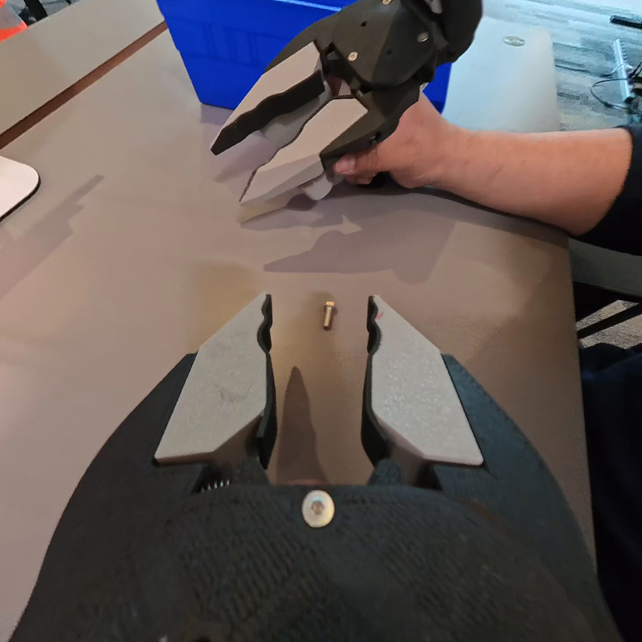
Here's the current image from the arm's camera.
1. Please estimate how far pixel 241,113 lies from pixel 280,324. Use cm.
15.5
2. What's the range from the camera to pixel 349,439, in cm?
18.0
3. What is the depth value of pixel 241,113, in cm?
19.3
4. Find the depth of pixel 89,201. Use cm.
25.9
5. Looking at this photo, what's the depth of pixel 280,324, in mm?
213
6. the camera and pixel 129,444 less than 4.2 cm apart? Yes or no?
no
